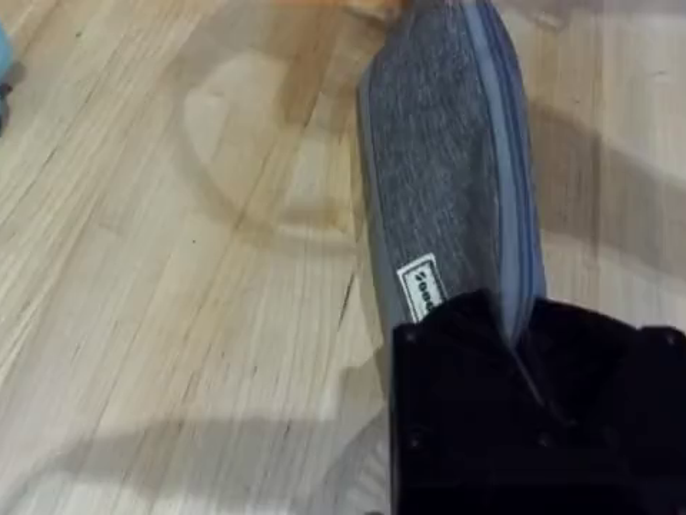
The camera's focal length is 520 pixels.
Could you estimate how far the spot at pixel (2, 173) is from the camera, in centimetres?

~28.3 centimetres

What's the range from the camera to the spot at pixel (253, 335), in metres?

~0.256 metres

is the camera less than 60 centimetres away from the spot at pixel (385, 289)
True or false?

true

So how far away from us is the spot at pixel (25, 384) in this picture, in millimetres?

~240 millimetres

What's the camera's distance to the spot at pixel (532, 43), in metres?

~0.360 metres

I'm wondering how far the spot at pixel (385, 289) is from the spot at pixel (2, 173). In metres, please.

~0.207 metres

